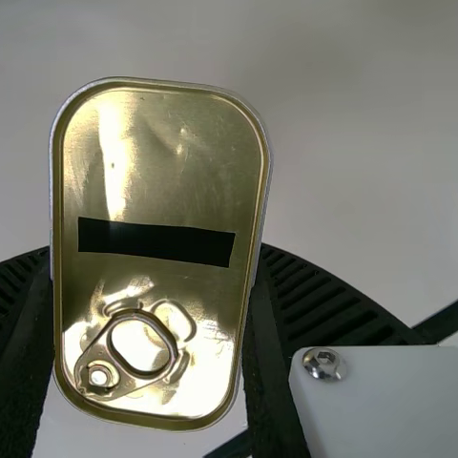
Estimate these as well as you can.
I need the width of the SPAM tin. Answer in a sentence.
The estimated width of the SPAM tin is 5.4 centimeters.
How long would a straight line from the plain black strip near (156,242) to the SPAM tin near (159,173) be? Answer in a sentence.
The distance from the plain black strip to the SPAM tin is 1.8 centimeters.
Give the true size of the plain black strip along its longest axis. Answer in a sentence.
The length of the plain black strip is about 4.0 centimeters.
Find the depth of the SPAM tin. Answer in a sentence.
Along the camera's viewing axis, the SPAM tin is 9.4 centimeters out.
What's the physical length of the SPAM tin? Answer in a sentence.
At its longest, the SPAM tin measures roughly 9.2 centimeters.
